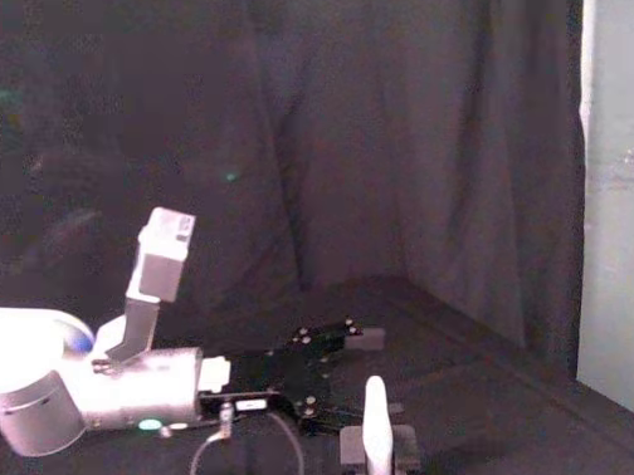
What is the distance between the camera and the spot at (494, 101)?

800 millimeters

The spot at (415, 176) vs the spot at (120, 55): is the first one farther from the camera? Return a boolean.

true

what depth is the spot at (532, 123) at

796 millimeters

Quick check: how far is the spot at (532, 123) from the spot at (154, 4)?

600 millimeters

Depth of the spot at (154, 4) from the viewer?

707 millimeters

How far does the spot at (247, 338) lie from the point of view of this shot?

739 millimeters

